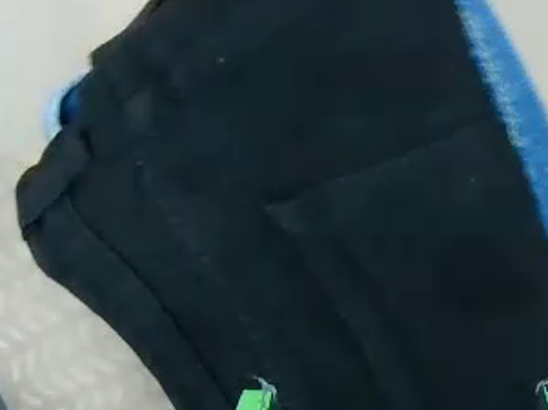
Taking depth into account, the surface at <510, 30> and the surface at <277, 287> are 165mm apart.
Comparing the surface at <295, 77> with the surface at <172, 270>, the object at greater depth is the surface at <172, 270>.
By my estimate, the surface at <510, 30> is 278mm from the camera.
The photo places the surface at <270, 350> at a depth of 219mm.
In this image, the depth of the surface at <350, 243> is roughly 194mm.
The camera is separated from the surface at <277, 287> by 209mm.
The range from the camera to the surface at <255, 254> is 209mm.
